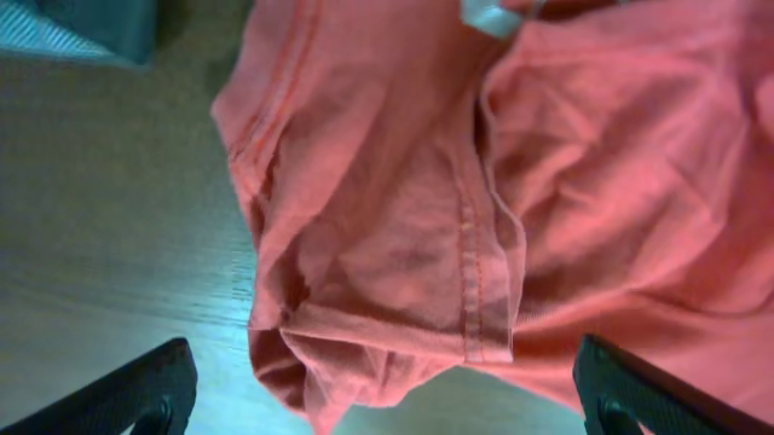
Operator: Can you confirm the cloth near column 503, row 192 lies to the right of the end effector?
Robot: yes
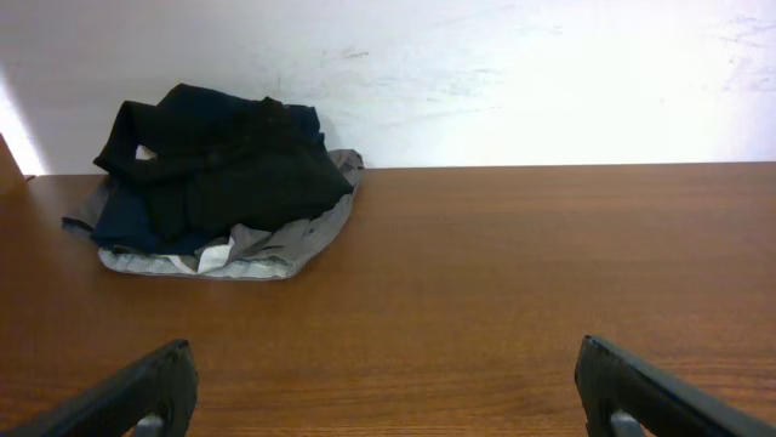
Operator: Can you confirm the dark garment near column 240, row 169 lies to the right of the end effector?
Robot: no
